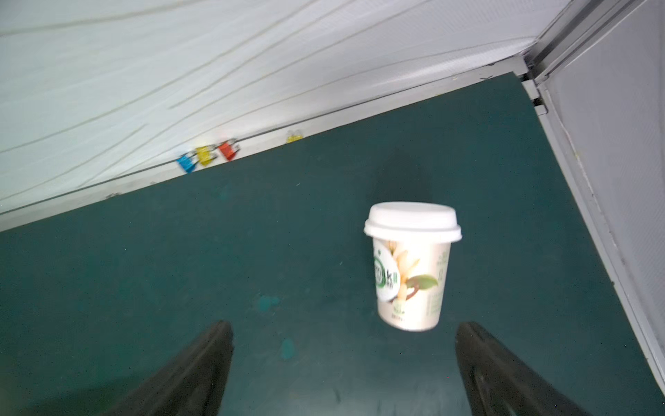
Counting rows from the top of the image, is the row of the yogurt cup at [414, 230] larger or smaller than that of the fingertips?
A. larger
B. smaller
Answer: B
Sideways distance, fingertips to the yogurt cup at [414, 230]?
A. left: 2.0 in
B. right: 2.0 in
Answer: B
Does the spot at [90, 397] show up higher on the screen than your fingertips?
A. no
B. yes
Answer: A
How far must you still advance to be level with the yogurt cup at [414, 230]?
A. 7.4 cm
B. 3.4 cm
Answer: A
